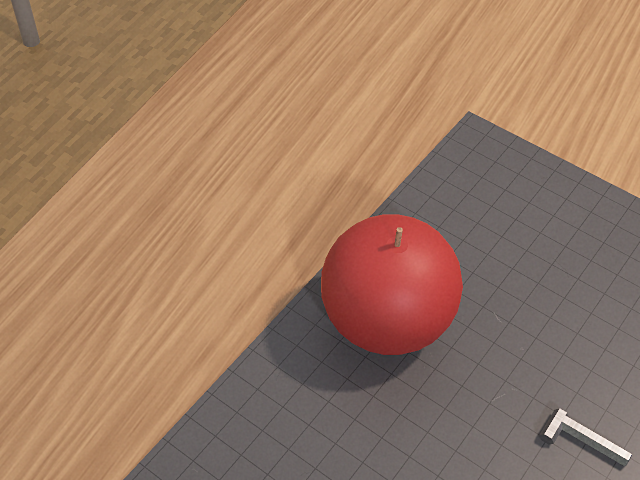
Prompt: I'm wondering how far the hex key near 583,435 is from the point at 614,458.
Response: It comes to 1.5cm.

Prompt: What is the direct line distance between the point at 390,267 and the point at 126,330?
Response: 13.0cm or so.

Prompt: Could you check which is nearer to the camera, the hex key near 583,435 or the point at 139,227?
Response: Going with the hex key near 583,435.

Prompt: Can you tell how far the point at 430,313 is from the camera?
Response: 38.6cm.

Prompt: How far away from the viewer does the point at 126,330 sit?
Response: I'd estimate 42.8cm.

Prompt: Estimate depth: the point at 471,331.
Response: That's 43.1cm.

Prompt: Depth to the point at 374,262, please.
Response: I'd estimate 38.5cm.

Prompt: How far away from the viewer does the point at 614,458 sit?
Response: Estimated at 39.0cm.

